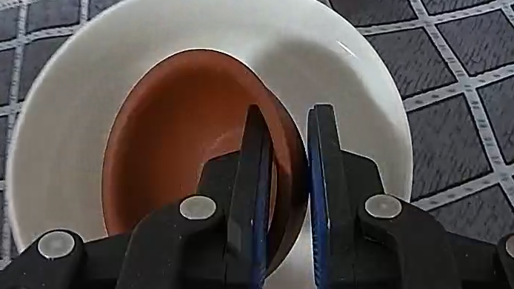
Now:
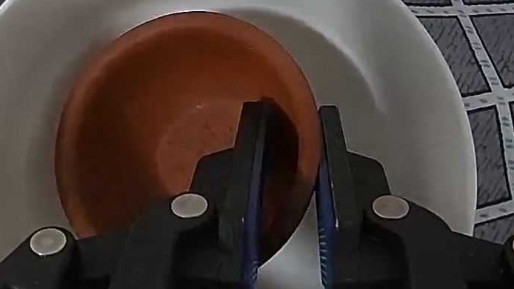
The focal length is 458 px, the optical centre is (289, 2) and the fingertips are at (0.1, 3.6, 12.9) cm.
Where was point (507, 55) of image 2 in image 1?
[472, 50]
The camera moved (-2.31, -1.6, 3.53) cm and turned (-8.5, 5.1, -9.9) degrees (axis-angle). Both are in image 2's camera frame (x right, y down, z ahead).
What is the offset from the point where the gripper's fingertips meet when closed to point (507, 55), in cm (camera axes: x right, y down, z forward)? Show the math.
Same point in image 1: (472, 50)
Lens distortion: too large to triangulate
Estimated depth ≈ 16.0 cm
Right of the camera ≈ 8.3 cm
Down from the camera ≈ 2.0 cm
From the fingertips = (right, down, depth) - fingertips = (8.3, 2.0, 16.0) - (0.1, 3.6, 12.9) = (8.2, -1.6, 3.1) cm
Is that point where the fingertips would close? no
